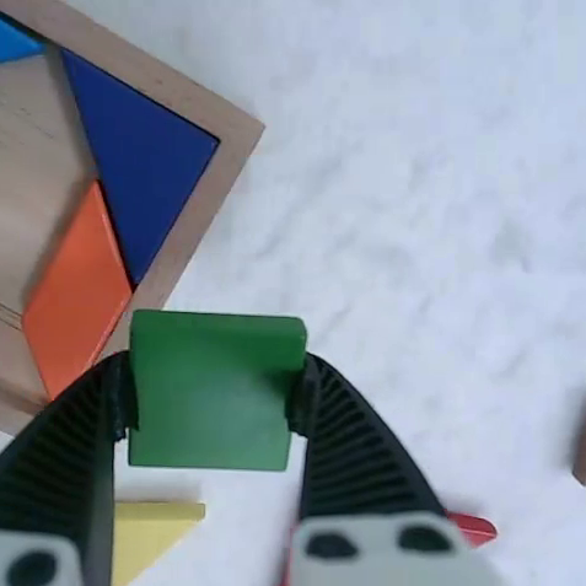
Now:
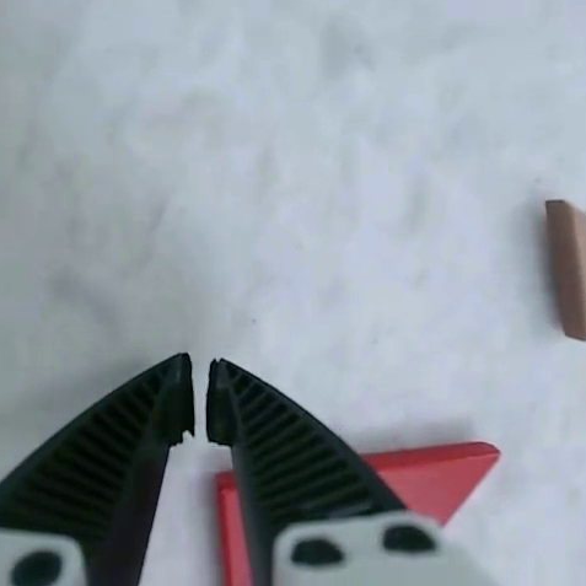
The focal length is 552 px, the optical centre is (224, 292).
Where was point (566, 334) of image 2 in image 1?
[574, 477]
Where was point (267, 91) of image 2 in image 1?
[445, 258]
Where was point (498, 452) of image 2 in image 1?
[495, 533]
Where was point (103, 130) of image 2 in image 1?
[323, 252]
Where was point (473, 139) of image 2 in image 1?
[572, 333]
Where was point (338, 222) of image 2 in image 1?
[455, 359]
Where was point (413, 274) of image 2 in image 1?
[491, 408]
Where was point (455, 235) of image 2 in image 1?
[530, 391]
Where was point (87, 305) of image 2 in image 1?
hidden
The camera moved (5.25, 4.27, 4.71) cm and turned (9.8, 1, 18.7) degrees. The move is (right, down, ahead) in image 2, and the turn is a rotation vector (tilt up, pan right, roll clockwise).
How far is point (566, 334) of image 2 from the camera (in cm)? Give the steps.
In image 1: (574, 477)
Lens distortion: small
Without the rotation = (574, 477) rotated by (-9.8, -1, -18.7) degrees = (638, 454)
Disparity in y = 454 - 334 = 120 px
Pixels from centre = 454 - 292 = 162 px
Depth = (focal length × move down - pixels from centre × move ahead) / disparity = (552 × 4.27 - 162 × 4.71) / 120 = (2357.04 - 763.02) / 120 = 1594.02 / 120 = 13.3 cm
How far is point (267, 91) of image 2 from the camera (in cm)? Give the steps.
In image 1: (445, 258)
Lens distortion: small
Without the rotation = (445, 258) rotated by (-9.8, -1, -18.7) degrees = (426, 284)
Disparity in y = 284 - 91 = 193 px
Pixels from centre = 284 - 292 = -8 px
Depth = (focal length × move down - pixels from centre × move ahead) / disparity = (552 × 4.27 - (-8) × 4.71) / 193 = (2357.04 - (-37.68)) / 193 = 2394.72 / 193 = 12.4 cm
